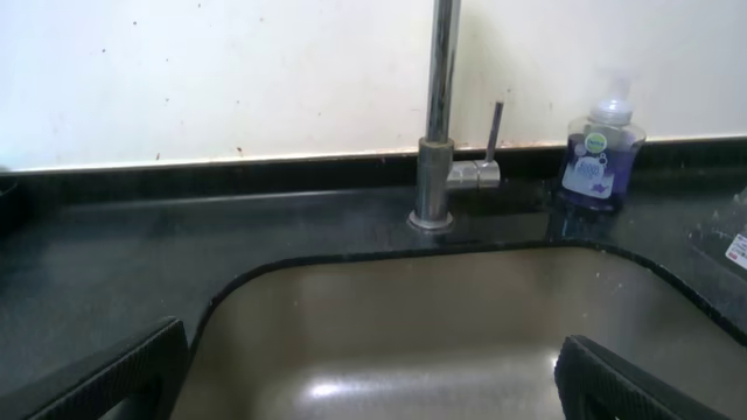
Estimate how far the faucet sits to the left or right of the gripper tips. Roughly is fine. Reply in plain English. -> That's 0.07 metres right.
How far forward until the jaws are level with the faucet? Roughly is fine. Reply in plain English. -> Around 0.31 metres forward.
